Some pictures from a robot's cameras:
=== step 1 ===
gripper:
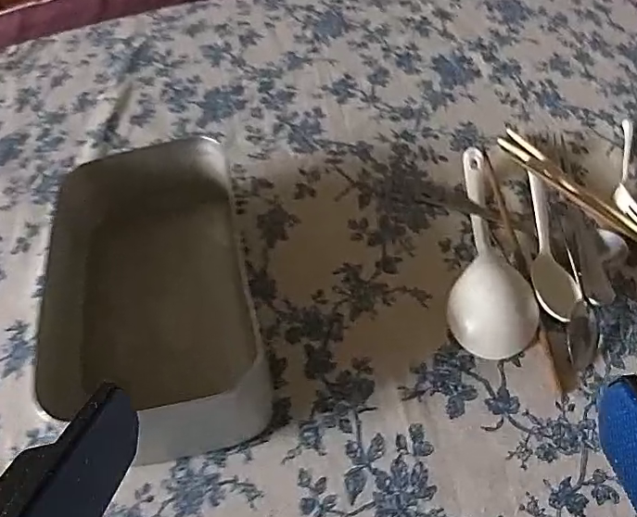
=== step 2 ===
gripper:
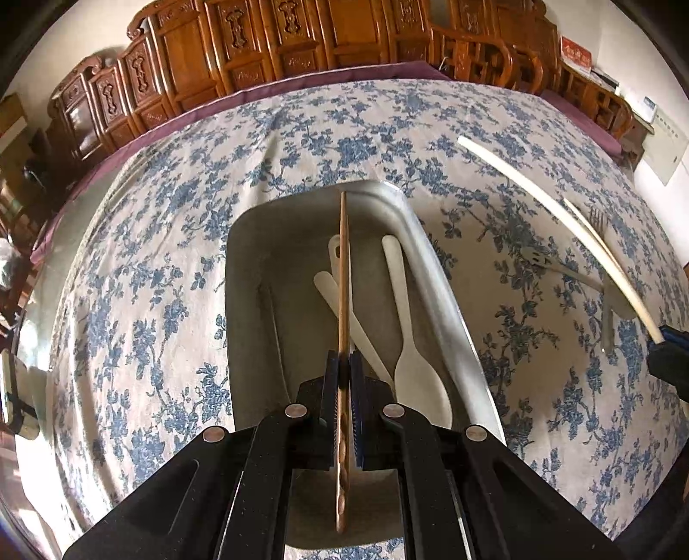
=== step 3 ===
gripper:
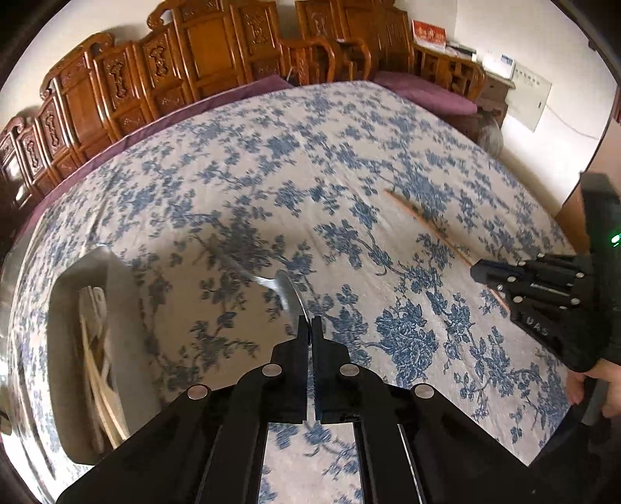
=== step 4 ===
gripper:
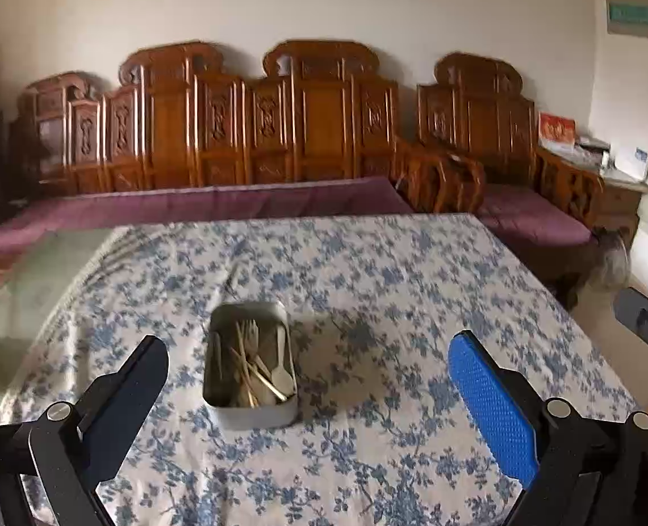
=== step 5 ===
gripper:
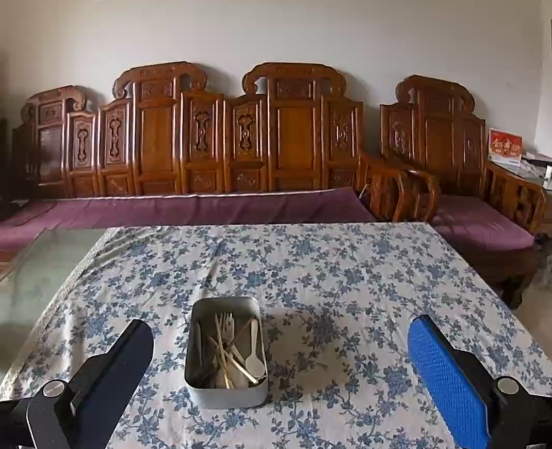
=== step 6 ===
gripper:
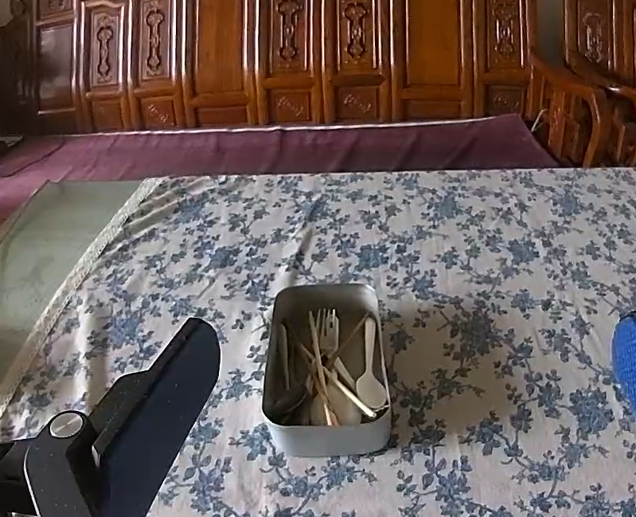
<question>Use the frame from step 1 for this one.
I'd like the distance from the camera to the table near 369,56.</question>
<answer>Around 560mm.</answer>
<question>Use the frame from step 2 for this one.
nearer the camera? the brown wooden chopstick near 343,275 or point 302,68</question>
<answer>The brown wooden chopstick near 343,275 sits closer.</answer>
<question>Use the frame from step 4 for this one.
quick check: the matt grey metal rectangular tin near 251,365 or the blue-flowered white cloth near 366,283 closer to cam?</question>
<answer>Going with the matt grey metal rectangular tin.</answer>
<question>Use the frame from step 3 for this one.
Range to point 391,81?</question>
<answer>775mm.</answer>
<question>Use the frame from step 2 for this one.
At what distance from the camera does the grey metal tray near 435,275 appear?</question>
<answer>Around 140mm.</answer>
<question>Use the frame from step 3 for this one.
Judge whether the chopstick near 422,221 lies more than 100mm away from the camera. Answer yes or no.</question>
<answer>Yes.</answer>
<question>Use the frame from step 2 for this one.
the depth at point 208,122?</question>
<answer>Its depth is about 396mm.</answer>
